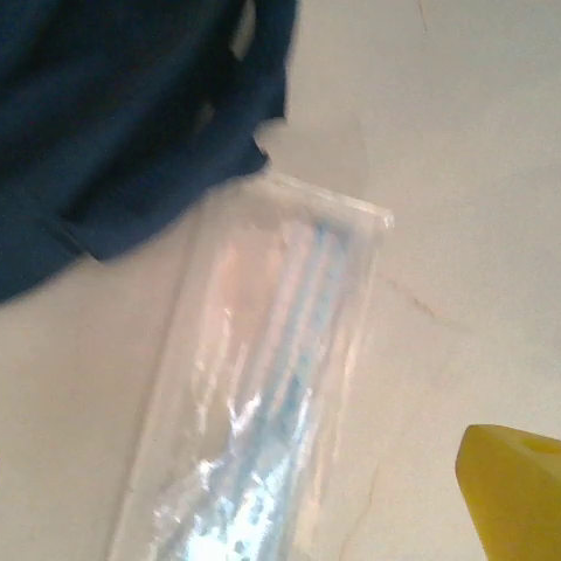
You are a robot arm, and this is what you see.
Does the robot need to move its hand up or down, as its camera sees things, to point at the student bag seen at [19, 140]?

up

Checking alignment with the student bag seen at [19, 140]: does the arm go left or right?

left

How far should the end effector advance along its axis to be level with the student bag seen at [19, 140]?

approx. 7 centimeters

